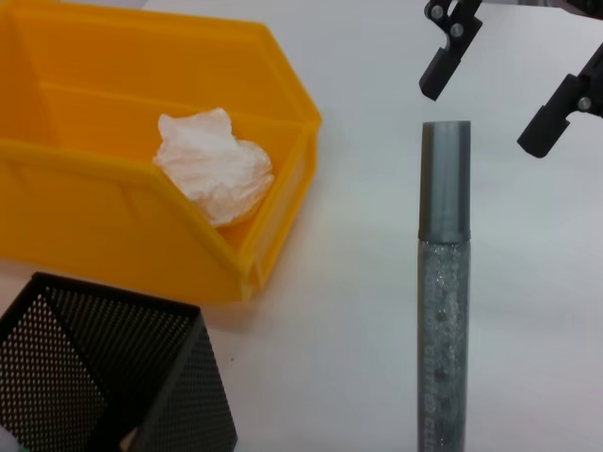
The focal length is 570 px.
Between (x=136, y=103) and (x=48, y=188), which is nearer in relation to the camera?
(x=48, y=188)

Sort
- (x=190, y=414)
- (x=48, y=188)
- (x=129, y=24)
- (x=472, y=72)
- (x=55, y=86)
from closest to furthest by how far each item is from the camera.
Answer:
1. (x=190, y=414)
2. (x=48, y=188)
3. (x=129, y=24)
4. (x=55, y=86)
5. (x=472, y=72)

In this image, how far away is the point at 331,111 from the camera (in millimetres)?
488

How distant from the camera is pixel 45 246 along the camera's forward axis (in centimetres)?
34.5

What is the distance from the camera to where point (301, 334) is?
333mm

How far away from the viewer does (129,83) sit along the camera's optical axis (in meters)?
0.39

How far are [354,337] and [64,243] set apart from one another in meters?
0.18

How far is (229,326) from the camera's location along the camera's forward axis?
0.34 metres

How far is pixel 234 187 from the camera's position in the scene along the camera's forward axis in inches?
13.95

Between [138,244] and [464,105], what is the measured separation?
306 mm

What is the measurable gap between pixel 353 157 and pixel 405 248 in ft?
0.33

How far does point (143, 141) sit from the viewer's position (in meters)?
0.42

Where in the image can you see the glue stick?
(443, 293)

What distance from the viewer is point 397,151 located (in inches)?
17.57

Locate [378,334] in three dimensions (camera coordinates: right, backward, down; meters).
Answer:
(0.048, -0.331, 0.062)

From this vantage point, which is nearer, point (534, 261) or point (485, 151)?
point (534, 261)

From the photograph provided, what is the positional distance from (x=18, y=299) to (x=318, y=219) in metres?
0.22

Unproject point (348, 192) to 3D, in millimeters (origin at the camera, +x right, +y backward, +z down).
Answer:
(39, -416, -26)

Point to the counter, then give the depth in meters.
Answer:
[330, 378], 0.313 meters
